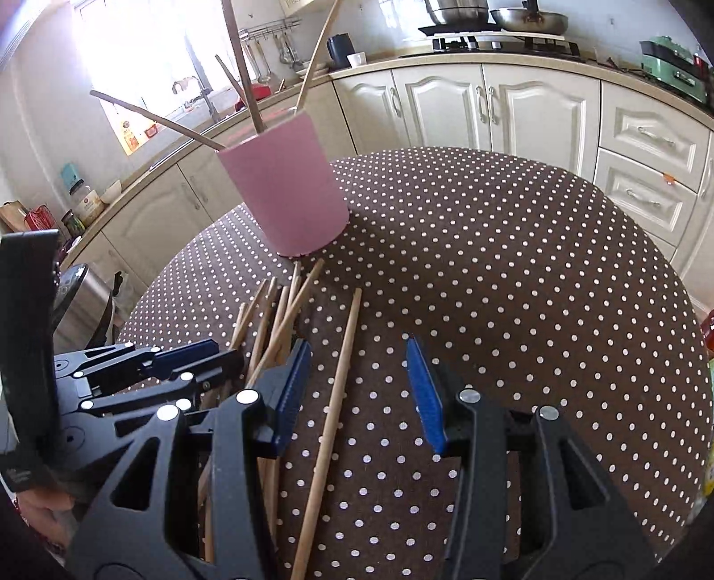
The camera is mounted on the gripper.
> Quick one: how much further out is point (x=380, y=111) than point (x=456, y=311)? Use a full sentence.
Taking point (x=456, y=311) as the reference, point (x=380, y=111) is farther away by 96.6 centimeters.
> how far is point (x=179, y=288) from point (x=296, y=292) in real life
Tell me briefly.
Straight-line distance, point (x=296, y=292) to point (x=179, y=288): 17.6 centimeters.
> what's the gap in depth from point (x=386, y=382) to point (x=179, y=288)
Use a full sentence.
Point (x=179, y=288) sits deeper in the scene than point (x=386, y=382), by 12.9 centimeters.
